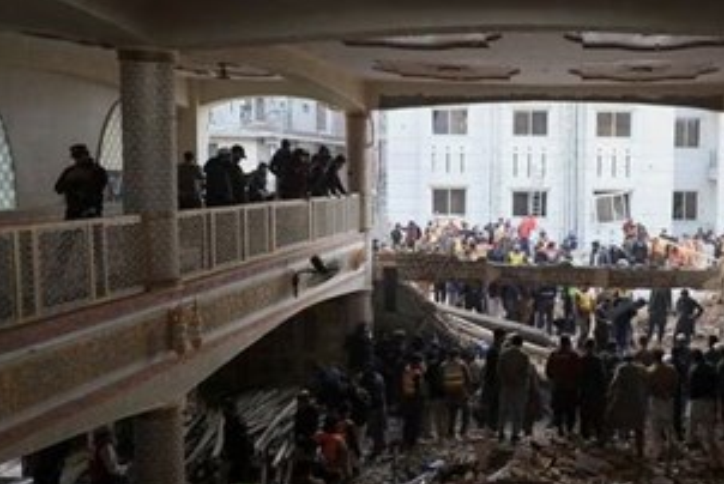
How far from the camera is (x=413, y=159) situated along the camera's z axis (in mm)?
30780

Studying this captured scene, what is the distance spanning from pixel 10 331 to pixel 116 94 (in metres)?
10.1

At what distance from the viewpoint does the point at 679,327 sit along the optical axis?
17.6m

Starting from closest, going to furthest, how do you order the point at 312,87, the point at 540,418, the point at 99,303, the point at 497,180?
the point at 99,303
the point at 540,418
the point at 312,87
the point at 497,180

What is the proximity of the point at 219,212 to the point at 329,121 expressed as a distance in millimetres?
26509

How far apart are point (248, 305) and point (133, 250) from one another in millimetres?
2134

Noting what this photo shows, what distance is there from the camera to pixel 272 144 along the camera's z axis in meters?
33.0

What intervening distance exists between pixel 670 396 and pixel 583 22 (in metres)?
5.81

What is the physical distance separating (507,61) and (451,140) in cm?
1688

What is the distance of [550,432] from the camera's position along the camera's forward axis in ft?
40.6

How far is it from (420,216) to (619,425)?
1974 cm

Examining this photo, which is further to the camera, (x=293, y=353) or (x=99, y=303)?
(x=293, y=353)

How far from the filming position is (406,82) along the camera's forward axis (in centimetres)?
1714

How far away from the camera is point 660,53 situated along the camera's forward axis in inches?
482

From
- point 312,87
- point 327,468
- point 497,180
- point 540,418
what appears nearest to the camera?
point 327,468

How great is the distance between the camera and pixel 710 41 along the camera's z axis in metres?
10.9

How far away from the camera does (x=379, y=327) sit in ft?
59.3

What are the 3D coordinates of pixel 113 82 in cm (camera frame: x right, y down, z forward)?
(-428, -287, 1555)

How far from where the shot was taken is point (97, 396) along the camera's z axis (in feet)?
23.4

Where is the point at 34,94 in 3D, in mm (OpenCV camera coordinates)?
(-4943, -2324, 13819)

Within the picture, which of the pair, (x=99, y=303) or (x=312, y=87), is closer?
(x=99, y=303)

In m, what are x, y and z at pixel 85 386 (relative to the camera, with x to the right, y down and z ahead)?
(-2.13, 1.14, 7.12)

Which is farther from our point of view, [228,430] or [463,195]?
[463,195]
